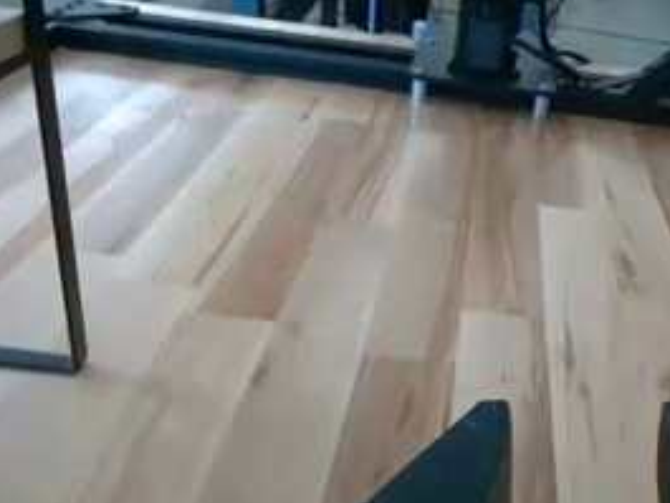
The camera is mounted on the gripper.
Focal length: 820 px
**how about the point at <474, 56>, is it farther than 100 cm from the camera**
no

**Could you tell me how far apart the point at <443, 246> and the point at <266, 302> really are, in centimetres?**
11.6

**Could you tell me how far apart the point at <168, 284> and the point at <645, 198> really are, in centimetres?**
32.8

